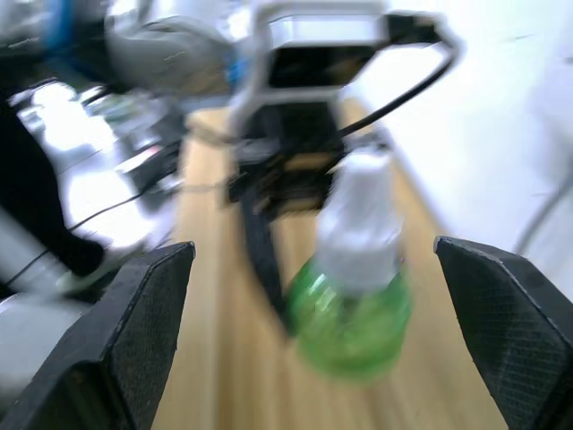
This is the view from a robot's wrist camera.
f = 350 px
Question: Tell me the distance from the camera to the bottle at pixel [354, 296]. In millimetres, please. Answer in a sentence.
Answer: In camera coordinates, the bottle at pixel [354, 296] has a depth of 120mm.

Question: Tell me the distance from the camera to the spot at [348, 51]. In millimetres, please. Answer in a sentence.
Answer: In camera coordinates, the spot at [348, 51] has a depth of 132mm.

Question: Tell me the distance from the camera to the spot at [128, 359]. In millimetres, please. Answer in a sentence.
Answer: In camera coordinates, the spot at [128, 359] has a depth of 62mm.

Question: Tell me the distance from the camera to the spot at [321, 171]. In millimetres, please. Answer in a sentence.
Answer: In camera coordinates, the spot at [321, 171] has a depth of 186mm.

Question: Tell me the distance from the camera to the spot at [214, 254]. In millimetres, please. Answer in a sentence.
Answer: In camera coordinates, the spot at [214, 254] has a depth of 368mm.

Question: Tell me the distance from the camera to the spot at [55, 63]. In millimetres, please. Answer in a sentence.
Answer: In camera coordinates, the spot at [55, 63] has a depth of 238mm.

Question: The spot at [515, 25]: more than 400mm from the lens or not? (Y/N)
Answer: N.

